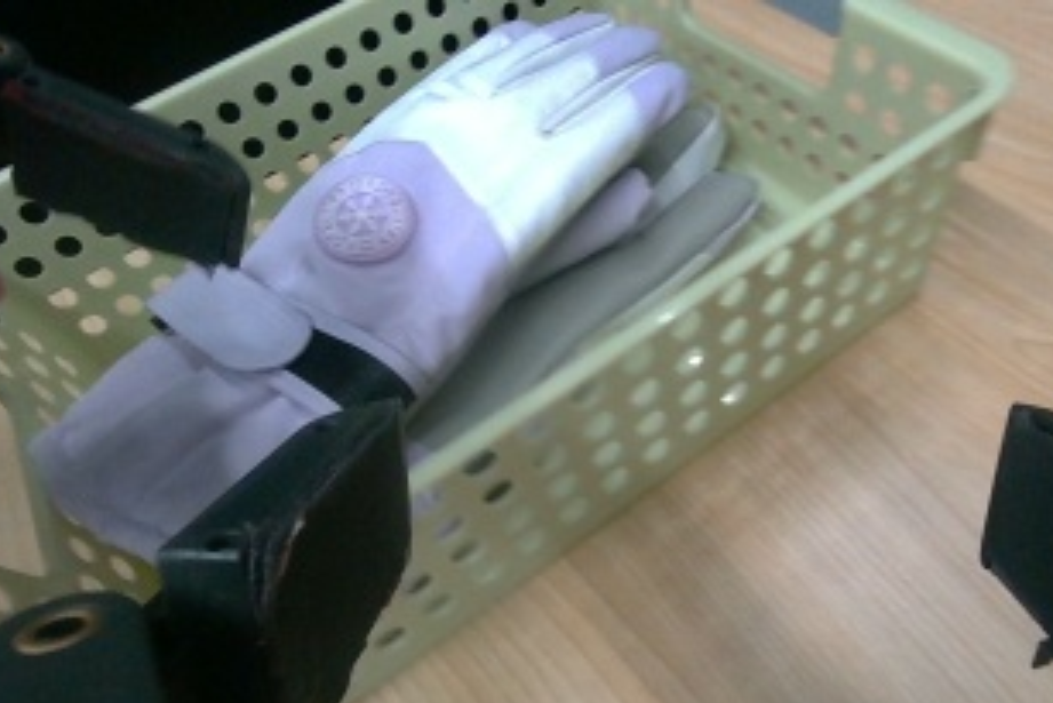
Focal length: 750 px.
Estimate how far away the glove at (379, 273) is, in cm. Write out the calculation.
Actual size ≈ 23.7 cm
Opposite edges: (77, 517), (656, 50)
Apparent size = √((656 − 77)² + (517 − 50)²) = 744 px
Depth = focal length × actual size ÷ apparent size = 750 × 23.7 ÷ 744 = 23.9 cm
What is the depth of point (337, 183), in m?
0.232
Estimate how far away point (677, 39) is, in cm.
30.6
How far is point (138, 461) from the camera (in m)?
0.190
